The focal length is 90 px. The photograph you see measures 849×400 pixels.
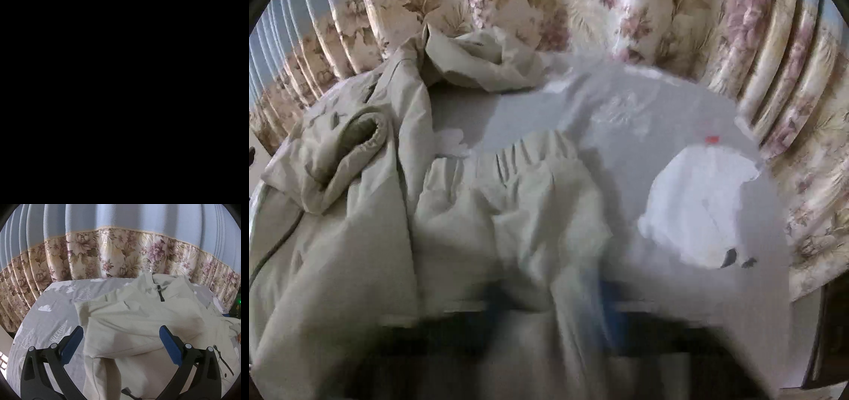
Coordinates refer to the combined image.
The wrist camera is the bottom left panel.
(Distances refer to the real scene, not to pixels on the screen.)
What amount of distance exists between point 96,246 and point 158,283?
37.1 centimetres

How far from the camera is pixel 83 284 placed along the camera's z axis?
391 millimetres

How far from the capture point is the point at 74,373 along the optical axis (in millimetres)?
127

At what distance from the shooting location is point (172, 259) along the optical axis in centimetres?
49.3

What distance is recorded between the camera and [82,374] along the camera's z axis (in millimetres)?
129

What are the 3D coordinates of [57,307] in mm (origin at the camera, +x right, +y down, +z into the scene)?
(-223, 24, 274)

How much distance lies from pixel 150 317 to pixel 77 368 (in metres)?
0.206

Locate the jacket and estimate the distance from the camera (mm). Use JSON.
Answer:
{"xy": [135, 318], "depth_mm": 218}

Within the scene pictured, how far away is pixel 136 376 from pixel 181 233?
672 mm

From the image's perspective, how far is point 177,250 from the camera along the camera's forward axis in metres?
0.441

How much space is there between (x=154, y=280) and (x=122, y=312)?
20.4cm

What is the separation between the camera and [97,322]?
0.206 m

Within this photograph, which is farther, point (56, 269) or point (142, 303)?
point (56, 269)

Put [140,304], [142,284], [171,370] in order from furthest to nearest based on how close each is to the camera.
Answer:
[142,284]
[140,304]
[171,370]

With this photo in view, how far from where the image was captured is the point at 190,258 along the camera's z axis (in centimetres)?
40.7

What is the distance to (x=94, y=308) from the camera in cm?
24.1

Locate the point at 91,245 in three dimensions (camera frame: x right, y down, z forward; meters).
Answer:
(-0.156, -0.299, 0.431)

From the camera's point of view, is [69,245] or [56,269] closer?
[69,245]
